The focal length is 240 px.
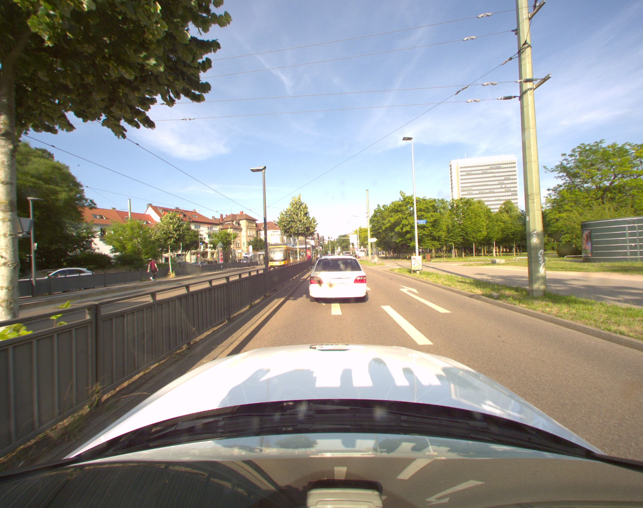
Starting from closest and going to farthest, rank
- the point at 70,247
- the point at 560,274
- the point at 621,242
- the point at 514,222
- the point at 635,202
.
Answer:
the point at 560,274 → the point at 621,242 → the point at 635,202 → the point at 70,247 → the point at 514,222

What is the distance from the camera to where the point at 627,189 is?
72.3ft

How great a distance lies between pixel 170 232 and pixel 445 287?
20.5m

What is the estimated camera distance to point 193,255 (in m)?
69.2

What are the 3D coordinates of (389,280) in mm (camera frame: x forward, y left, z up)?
(13282, -3799, -1422)

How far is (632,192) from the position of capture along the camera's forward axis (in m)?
21.7

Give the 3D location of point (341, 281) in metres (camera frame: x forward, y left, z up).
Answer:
(6.85, -0.58, -0.78)

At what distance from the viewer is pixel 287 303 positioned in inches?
293

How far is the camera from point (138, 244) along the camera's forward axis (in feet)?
114

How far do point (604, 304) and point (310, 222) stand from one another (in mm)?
17240

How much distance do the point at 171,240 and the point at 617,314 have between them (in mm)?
23979

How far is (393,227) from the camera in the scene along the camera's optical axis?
3690cm

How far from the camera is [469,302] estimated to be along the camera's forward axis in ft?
23.1

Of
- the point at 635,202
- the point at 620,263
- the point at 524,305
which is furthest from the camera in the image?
the point at 635,202

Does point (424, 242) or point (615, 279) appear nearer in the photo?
point (615, 279)

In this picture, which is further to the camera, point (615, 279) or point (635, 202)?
point (635, 202)

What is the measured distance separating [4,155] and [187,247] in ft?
208

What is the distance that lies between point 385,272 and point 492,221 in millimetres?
32340

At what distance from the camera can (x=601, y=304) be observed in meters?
5.49

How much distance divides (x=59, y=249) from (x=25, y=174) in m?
31.6

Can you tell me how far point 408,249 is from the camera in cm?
3786

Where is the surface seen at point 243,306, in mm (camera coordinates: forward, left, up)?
(5926, 1898, -1262)

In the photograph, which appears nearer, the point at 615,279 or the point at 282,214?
the point at 615,279
